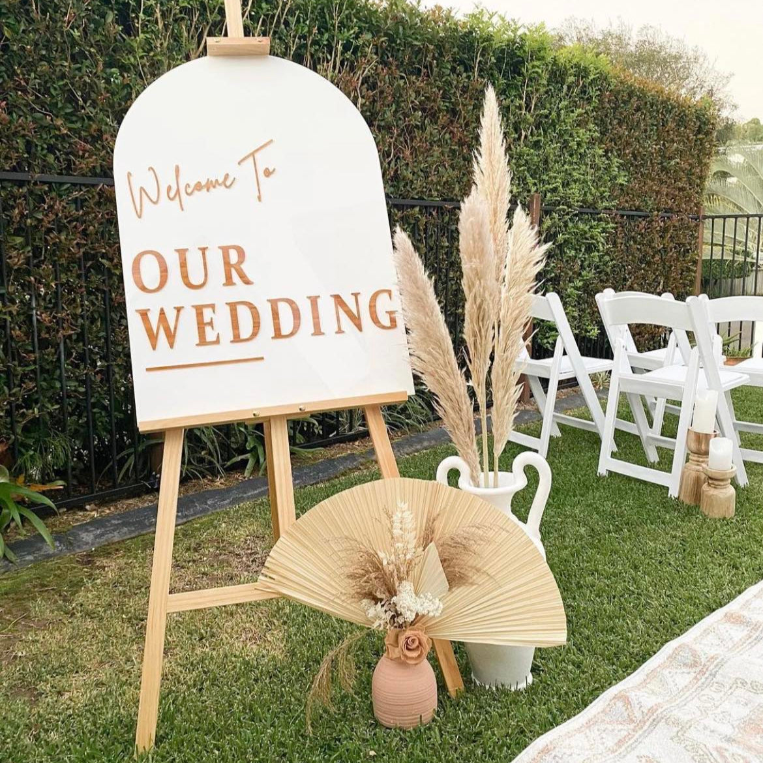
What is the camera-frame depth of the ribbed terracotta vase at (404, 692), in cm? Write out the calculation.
Edge pixels: (385, 655), (386, 727)
True size parallel to the image plane ≈ 16.8 cm
Size in the image = √((386 - 385)² + (727 - 655)²) = 72 px
Focal length ≈ 690 px
Distance from the camera = focal length · true size / size in the image = 690 · 16.8 / 72 = 161.0 cm
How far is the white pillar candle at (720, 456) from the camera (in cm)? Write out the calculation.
Edge pixels: (719, 436), (719, 471)
True size parallel to the image plane ≈ 14.2 cm
Size in the image = 471 - 436 = 35 px
Distance from the camera = focal length · true size / size in the image = 690 · 14.2 / 35 = 279.9 cm
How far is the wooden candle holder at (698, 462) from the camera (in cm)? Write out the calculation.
Edge pixels: (700, 432), (686, 504)
True size parallel to the image plane ≈ 31.7 cm
Size in the image = √((700 - 686)² + (504 - 432)²) = 73 px
Distance from the camera = focal length · true size / size in the image = 690 · 31.7 / 73 = 299.6 cm
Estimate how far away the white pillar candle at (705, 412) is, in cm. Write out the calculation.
Edge pixels: (708, 389), (702, 433)
True size parallel to the image plane ≈ 19.0 cm
Size in the image = √((708 - 702)² + (433 - 389)²) = 44 px
Distance from the camera = focal length · true size / size in the image = 690 · 19.0 / 44 = 298.0 cm
